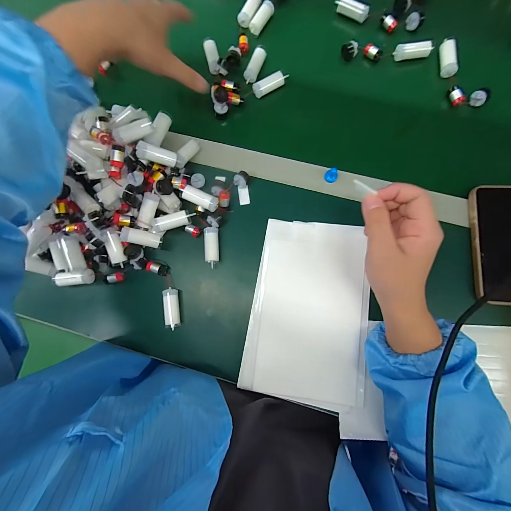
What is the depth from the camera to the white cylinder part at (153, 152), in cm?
34.2
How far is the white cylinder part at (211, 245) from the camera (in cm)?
37.7
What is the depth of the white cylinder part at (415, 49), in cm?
41.1
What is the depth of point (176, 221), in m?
0.359
